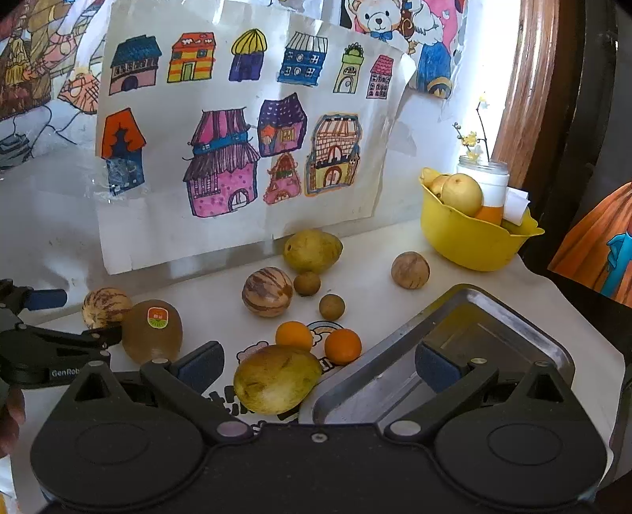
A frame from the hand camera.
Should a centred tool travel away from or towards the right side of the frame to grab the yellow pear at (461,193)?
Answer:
towards
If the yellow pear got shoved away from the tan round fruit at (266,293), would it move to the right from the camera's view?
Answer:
yes
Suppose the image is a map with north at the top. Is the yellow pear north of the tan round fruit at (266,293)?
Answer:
yes
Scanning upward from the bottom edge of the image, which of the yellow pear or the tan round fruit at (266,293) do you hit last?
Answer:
the yellow pear
